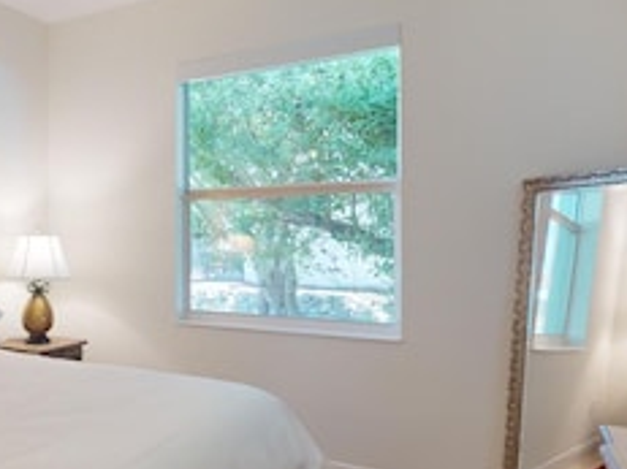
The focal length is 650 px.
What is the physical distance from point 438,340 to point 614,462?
5.33 feet

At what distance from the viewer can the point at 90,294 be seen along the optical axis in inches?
158

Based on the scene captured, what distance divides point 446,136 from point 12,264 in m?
2.45

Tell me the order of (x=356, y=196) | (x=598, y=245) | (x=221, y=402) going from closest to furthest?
1. (x=221, y=402)
2. (x=598, y=245)
3. (x=356, y=196)

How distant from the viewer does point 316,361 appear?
3.63 metres

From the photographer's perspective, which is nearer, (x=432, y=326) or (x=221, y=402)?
(x=221, y=402)

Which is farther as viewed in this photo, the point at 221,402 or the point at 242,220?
the point at 242,220

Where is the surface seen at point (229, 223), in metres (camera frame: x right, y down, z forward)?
(-0.52, -0.06, 3.94)

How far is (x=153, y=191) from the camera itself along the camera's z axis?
394 cm

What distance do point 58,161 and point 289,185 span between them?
61.4 inches

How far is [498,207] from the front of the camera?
3.42 metres

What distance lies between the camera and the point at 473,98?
3.49 metres

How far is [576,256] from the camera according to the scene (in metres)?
3.24

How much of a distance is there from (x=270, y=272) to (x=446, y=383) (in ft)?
3.57

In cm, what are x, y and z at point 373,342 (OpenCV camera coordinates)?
(26, 57, 356)

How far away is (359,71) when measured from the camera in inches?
147

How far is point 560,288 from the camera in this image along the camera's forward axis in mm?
3249

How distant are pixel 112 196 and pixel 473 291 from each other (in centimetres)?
211

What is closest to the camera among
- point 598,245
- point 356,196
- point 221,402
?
point 221,402

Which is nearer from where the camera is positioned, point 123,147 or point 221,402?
point 221,402

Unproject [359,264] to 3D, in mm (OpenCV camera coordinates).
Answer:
(193, 172, 3736)

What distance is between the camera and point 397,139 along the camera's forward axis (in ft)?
11.9

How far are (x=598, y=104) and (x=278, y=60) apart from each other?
4.73 feet
